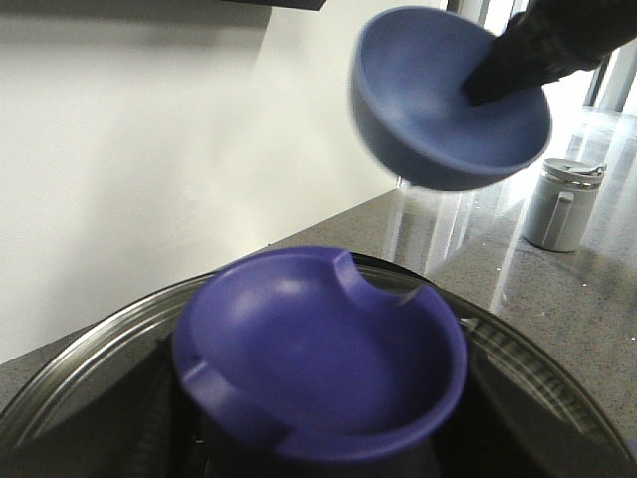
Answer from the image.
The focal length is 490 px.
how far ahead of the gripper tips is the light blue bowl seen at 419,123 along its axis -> Approximately 0.295 m.
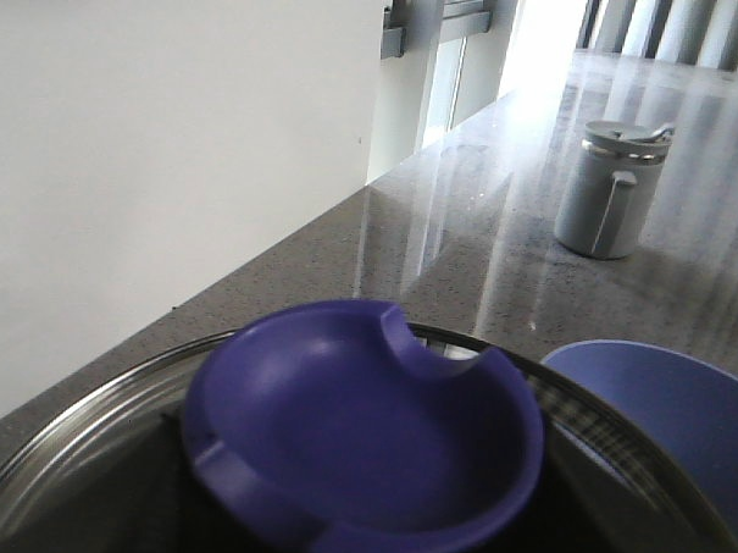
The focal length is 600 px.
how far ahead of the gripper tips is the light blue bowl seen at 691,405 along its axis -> Approximately 0.221 m.
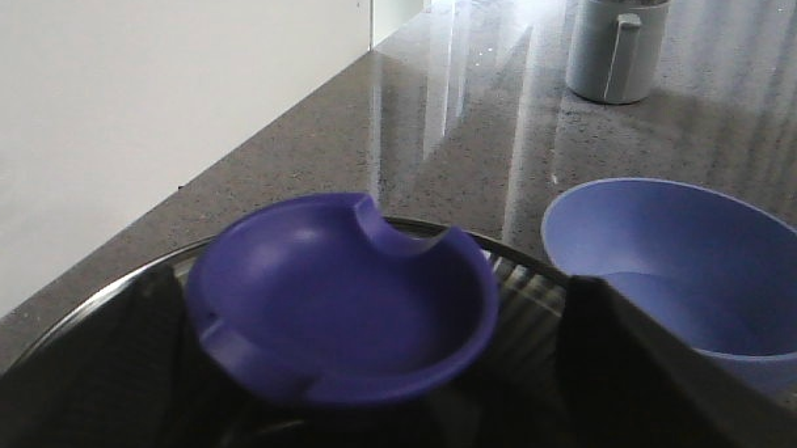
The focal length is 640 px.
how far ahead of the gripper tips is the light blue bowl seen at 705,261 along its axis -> Approximately 0.243 m.
